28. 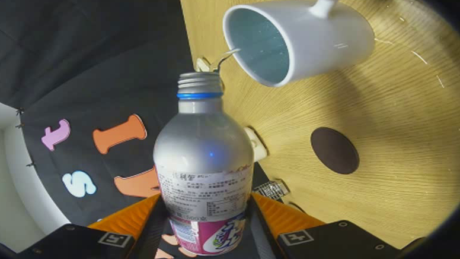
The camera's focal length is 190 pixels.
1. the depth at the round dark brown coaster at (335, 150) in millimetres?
approx. 197 millimetres
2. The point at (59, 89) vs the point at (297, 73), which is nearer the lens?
the point at (297, 73)
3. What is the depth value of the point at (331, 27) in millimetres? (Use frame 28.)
approx. 73 millimetres
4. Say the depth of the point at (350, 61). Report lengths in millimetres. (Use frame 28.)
approx. 96 millimetres
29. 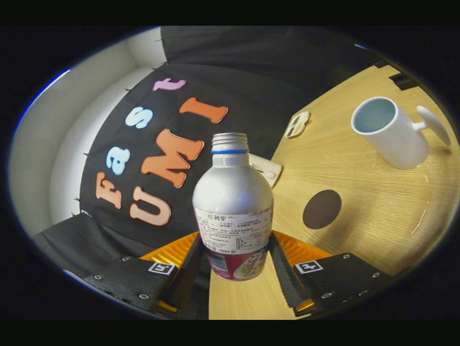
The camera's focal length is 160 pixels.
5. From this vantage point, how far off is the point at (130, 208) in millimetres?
approx. 806 millimetres
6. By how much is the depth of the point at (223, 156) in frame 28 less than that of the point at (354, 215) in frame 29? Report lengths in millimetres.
38 millimetres
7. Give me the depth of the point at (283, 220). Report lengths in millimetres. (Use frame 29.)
approx. 302 millimetres
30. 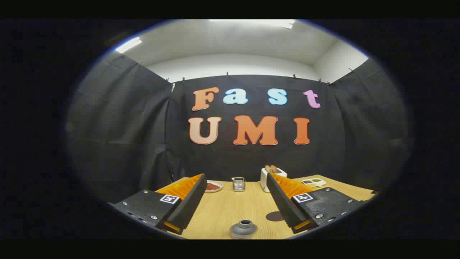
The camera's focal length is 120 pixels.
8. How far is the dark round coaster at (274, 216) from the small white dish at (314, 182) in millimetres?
approx. 457 millimetres
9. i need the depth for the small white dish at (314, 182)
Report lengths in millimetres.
approx. 590 millimetres
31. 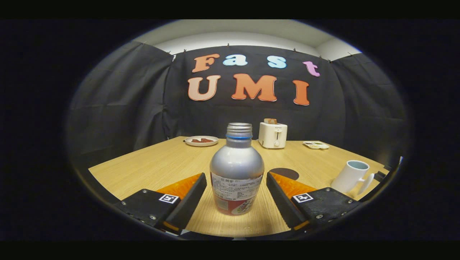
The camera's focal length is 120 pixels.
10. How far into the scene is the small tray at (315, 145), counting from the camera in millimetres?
approx. 554 millimetres
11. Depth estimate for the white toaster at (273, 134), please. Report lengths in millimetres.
approx. 531 millimetres
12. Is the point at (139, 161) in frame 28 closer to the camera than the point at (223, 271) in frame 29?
no
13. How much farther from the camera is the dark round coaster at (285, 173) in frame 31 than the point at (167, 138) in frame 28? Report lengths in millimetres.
195 millimetres
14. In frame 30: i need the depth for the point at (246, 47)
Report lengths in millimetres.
approx. 1149 millimetres
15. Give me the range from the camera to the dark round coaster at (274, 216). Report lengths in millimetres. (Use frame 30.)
approx. 348 millimetres
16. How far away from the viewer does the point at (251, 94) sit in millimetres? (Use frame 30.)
approx. 900 millimetres
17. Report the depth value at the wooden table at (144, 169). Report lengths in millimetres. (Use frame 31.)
approx. 267 millimetres
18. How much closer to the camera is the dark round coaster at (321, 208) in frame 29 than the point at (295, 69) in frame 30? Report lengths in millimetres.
1027 millimetres
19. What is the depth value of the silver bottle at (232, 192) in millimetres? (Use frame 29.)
approx. 98 millimetres
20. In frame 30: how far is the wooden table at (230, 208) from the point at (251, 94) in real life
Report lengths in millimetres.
approx. 920 millimetres
